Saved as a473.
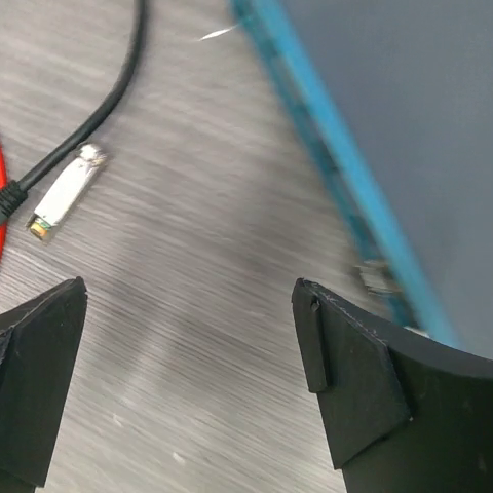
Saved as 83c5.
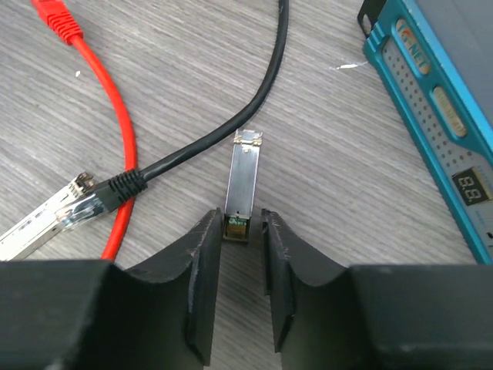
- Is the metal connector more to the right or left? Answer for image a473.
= left
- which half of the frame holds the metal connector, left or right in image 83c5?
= left
